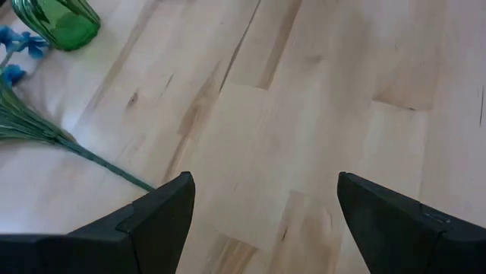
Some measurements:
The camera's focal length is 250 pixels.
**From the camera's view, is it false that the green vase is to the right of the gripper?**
Yes

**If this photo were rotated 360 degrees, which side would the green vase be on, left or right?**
Left

